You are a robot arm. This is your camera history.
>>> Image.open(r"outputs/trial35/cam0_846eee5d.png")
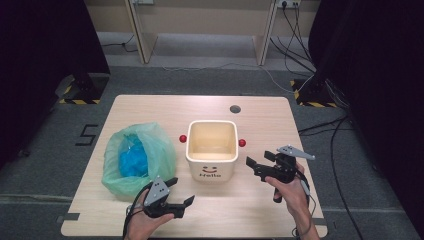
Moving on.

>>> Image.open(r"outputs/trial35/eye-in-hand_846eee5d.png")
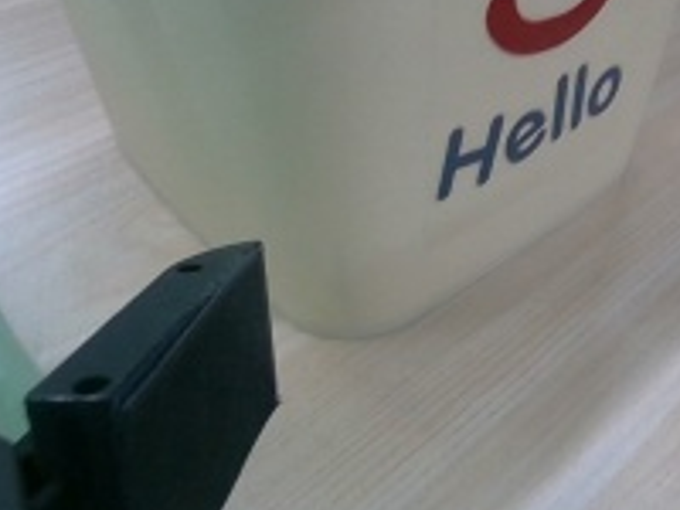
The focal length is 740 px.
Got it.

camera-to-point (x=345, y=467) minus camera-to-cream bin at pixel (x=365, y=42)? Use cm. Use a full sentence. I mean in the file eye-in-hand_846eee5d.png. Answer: The offset in depth of point (x=345, y=467) relative to the cream bin at pixel (x=365, y=42) is 4.1 cm.
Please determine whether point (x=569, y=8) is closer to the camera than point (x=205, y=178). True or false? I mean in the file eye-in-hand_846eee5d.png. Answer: true
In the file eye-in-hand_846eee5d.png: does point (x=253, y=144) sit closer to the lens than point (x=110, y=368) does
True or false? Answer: false
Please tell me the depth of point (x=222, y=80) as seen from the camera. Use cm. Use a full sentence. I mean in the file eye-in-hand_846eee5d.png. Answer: The estimated depth of point (x=222, y=80) from the camera is 15.6 cm.
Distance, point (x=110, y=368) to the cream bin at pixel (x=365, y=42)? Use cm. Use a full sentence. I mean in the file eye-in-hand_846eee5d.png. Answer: The distance of point (x=110, y=368) from the cream bin at pixel (x=365, y=42) is about 8.5 cm.
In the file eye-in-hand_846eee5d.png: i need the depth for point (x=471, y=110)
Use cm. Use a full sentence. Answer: Point (x=471, y=110) appears at a camera distance of 16.4 cm.
